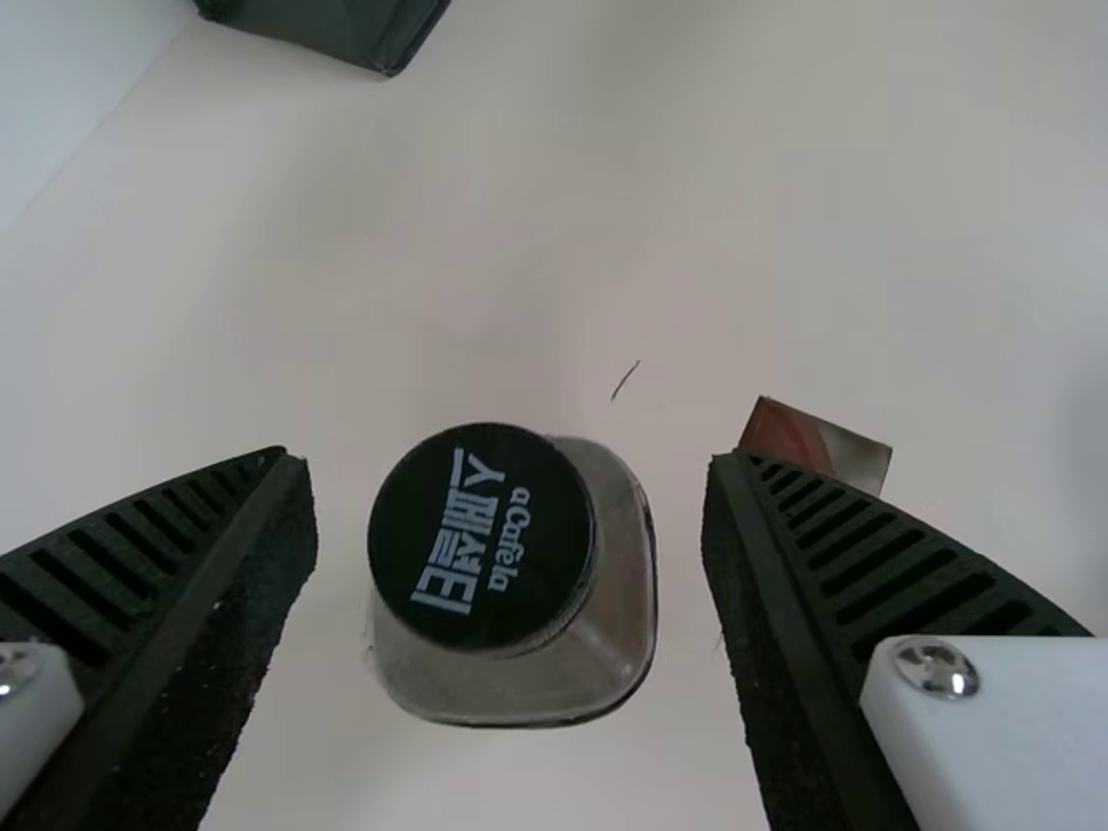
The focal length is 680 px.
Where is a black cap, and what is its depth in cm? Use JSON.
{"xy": [482, 515], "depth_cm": 11.3}
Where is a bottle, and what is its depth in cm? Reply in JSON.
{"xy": [513, 606], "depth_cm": 10.8}
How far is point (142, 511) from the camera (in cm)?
9.8
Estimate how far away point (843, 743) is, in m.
0.066
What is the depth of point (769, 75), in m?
0.358
